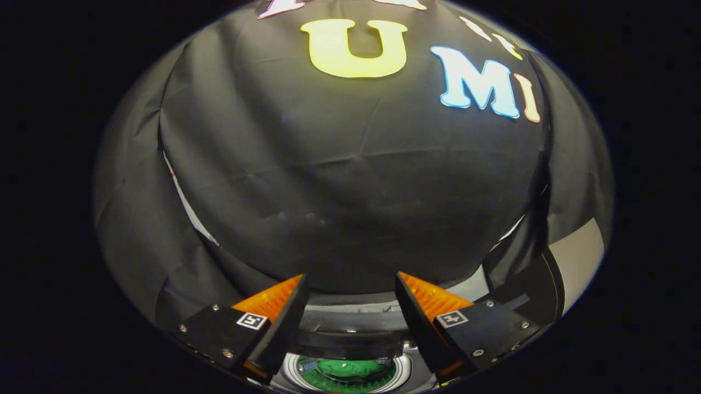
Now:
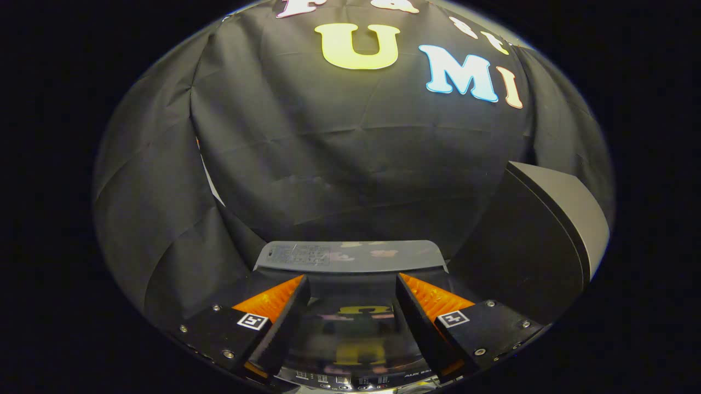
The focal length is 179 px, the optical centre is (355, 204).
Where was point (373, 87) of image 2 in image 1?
[375, 102]
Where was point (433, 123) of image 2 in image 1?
[447, 146]
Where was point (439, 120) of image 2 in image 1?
[454, 142]
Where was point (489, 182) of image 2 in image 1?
[501, 207]
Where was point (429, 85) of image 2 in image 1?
[444, 98]
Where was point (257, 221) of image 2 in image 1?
[249, 257]
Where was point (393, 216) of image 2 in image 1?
[396, 249]
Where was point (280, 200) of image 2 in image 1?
[270, 237]
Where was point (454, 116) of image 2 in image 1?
[471, 137]
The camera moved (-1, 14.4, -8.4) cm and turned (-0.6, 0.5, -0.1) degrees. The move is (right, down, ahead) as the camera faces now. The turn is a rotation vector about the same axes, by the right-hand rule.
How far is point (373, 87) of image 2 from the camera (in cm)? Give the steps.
Same point in image 1: (375, 102)
Lens distortion: too large to triangulate
Depth ~ 50.7 cm
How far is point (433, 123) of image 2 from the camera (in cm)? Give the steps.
Same point in image 1: (447, 146)
Lens distortion: too large to triangulate
Depth ~ 59.5 cm
